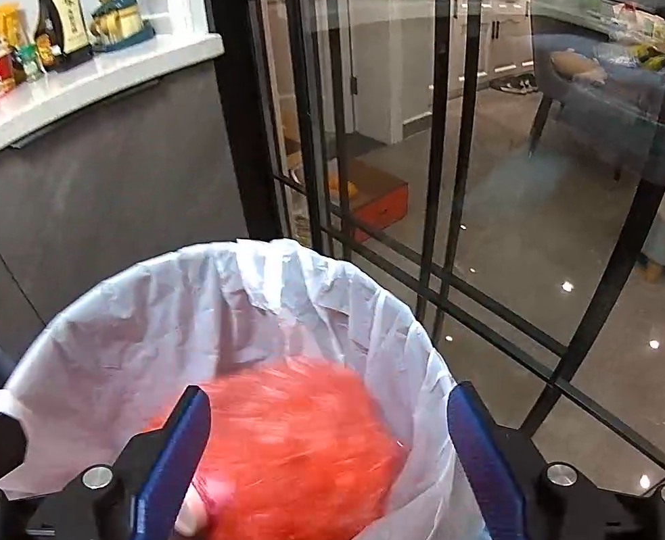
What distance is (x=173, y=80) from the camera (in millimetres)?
667

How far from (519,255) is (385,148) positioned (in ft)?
0.820

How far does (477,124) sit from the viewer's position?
0.448 m

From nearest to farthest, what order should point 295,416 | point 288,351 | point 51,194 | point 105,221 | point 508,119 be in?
point 295,416 < point 288,351 < point 508,119 < point 51,194 < point 105,221

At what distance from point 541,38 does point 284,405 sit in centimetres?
39.8

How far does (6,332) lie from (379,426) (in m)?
0.789

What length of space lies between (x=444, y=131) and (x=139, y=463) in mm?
502

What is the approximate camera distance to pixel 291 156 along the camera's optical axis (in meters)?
0.931

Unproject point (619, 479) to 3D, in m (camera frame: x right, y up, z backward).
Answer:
(0.684, -0.487, -0.730)

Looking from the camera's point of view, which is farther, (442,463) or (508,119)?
(508,119)

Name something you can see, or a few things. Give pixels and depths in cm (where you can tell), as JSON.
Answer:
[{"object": "cup", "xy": [192, 516]}, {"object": "red bag", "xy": [293, 476], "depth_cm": 19.3}]

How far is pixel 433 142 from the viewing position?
514mm

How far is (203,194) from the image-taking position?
33.09 inches

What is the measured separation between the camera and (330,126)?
665 millimetres

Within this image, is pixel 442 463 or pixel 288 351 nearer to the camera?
pixel 442 463

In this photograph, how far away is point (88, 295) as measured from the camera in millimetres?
234

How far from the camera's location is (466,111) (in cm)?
45.0

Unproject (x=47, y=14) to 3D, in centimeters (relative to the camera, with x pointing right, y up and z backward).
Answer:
(-59.2, 54.6, -60.4)
